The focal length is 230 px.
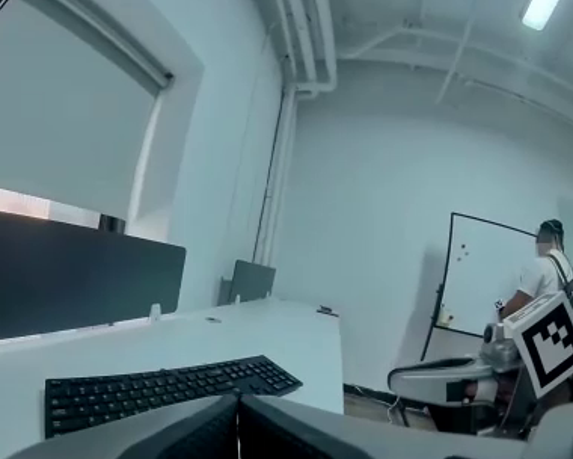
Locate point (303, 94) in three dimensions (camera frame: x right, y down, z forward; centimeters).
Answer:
(20.6, -133.4, 223.0)

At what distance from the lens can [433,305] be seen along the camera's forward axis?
187.2 centimetres

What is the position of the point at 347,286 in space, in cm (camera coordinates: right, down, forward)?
(55.1, 48.2, 199.1)

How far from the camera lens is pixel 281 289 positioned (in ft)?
6.72

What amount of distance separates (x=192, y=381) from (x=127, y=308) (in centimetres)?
33.2

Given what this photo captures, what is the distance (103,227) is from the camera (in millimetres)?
720

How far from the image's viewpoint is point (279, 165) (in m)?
1.90

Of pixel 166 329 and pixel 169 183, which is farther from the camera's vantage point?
pixel 169 183

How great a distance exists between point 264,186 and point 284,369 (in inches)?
59.98

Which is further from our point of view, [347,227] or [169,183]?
[347,227]

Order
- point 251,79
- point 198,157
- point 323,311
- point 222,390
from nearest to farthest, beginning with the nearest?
1. point 222,390
2. point 198,157
3. point 251,79
4. point 323,311

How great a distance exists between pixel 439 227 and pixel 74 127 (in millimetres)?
2514

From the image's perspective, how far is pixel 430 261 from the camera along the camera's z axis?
6.403ft

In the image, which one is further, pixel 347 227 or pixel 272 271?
pixel 347 227

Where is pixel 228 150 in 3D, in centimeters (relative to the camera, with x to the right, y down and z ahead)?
(-28.4, -41.6, 115.9)

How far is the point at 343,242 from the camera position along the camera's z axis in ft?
6.78

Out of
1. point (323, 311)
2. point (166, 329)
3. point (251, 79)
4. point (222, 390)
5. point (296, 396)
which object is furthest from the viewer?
point (323, 311)

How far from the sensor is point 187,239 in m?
0.86

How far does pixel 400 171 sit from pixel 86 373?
246.9cm

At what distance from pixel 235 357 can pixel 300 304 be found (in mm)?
1365

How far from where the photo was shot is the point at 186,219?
2.772ft

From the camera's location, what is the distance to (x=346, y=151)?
2.22 meters

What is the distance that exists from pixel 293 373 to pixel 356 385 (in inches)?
72.11
